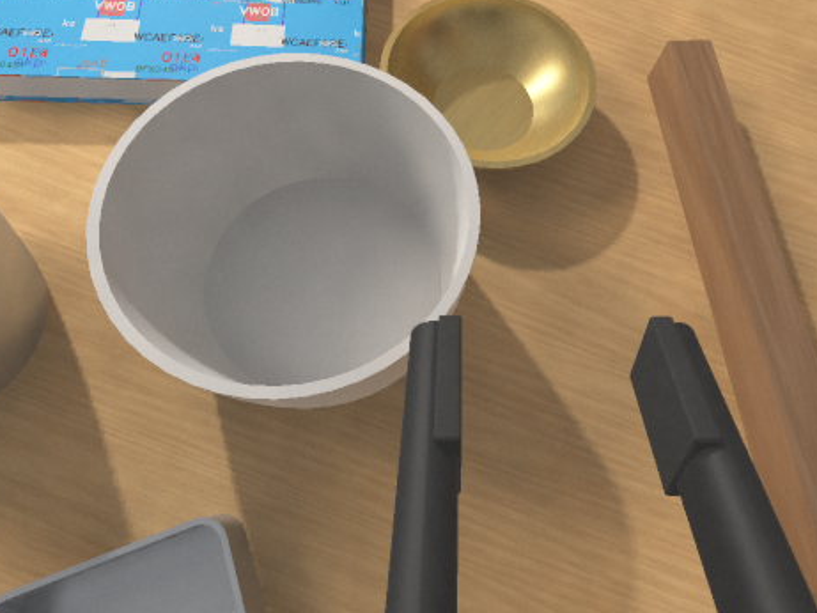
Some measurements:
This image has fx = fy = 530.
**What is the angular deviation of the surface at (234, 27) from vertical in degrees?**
90 deg.

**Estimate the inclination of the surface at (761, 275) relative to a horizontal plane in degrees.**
0 deg.

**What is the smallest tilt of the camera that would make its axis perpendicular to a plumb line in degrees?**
72 deg.

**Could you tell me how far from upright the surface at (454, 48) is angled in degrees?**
50 deg.

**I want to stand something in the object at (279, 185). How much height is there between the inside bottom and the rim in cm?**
6.4 cm.

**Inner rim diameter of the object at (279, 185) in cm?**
11.0 cm.

